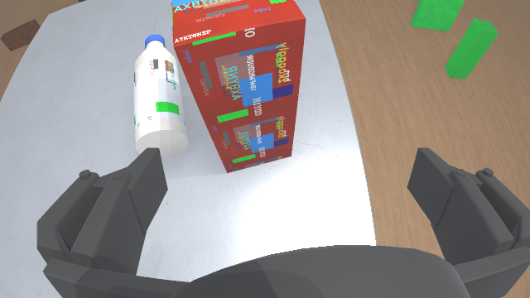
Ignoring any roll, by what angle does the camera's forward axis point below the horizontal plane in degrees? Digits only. 64
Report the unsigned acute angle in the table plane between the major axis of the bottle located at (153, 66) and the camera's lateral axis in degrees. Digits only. 74
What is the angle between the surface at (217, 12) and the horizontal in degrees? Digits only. 0
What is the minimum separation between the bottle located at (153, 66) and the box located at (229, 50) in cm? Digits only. 3.2
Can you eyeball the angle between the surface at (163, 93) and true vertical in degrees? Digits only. 58
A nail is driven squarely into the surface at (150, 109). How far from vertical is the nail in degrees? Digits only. 0
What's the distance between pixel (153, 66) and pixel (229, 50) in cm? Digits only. 19.4
